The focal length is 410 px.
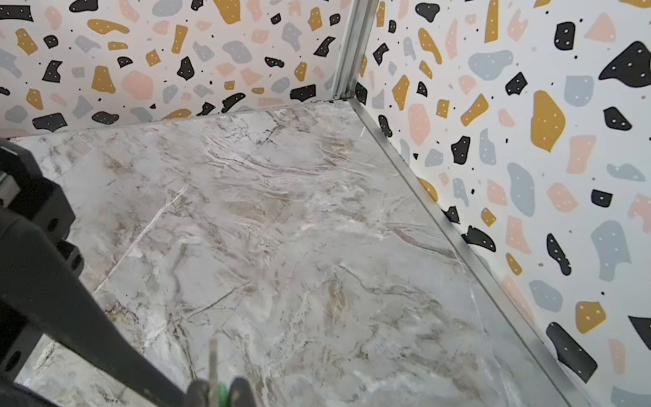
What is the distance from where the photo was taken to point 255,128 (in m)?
0.721

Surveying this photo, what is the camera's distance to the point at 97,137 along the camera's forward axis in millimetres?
621

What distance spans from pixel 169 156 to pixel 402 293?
1.264 feet

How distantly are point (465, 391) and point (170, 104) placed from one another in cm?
60.9

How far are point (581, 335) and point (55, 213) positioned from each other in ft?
1.859

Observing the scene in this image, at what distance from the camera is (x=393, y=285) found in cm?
57.2

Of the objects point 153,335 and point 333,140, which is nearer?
point 153,335

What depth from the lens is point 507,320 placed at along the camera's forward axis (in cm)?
59.2

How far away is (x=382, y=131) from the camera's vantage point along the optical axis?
80.2 centimetres

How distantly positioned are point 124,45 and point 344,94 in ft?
1.460

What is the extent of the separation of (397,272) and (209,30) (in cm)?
47.5

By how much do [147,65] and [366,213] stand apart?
0.441 m

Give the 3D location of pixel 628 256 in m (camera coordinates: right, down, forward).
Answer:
(0.280, 0.043, 0.496)

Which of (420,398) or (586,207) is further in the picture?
(586,207)

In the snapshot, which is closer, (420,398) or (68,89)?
(420,398)

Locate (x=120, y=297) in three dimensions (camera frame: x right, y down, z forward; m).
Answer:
(-0.244, 0.107, 0.459)

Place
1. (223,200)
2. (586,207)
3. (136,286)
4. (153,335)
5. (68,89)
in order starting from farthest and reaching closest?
1. (68,89)
2. (223,200)
3. (586,207)
4. (136,286)
5. (153,335)

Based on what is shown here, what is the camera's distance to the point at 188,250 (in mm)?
525

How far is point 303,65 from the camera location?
2.664ft

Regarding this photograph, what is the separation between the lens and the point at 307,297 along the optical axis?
0.527m

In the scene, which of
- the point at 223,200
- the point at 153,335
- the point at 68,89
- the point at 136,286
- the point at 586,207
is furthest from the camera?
the point at 68,89

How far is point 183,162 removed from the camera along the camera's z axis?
2.060 feet

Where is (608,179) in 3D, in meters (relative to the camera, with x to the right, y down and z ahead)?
(0.269, -0.026, 0.497)
